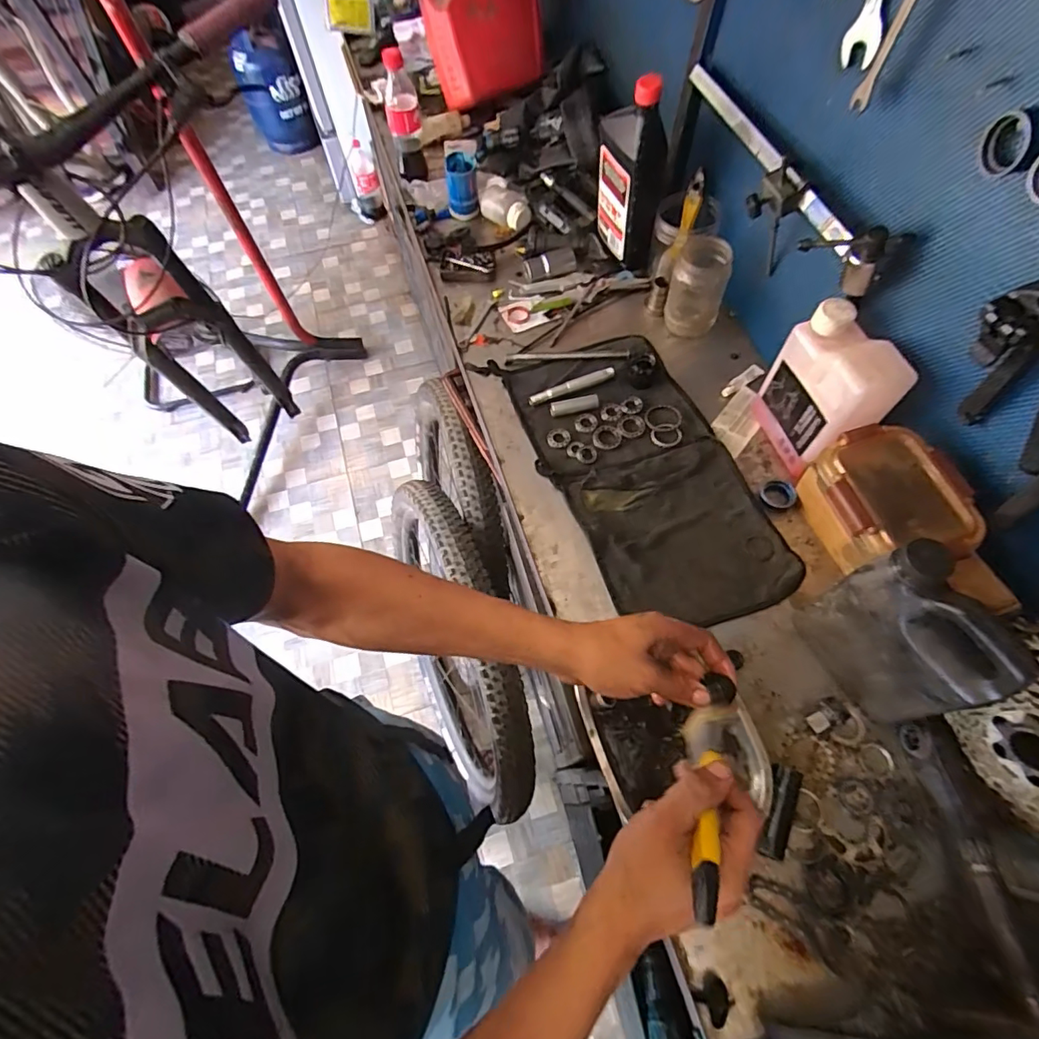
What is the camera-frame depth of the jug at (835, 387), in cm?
59.7
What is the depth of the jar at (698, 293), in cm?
73.6
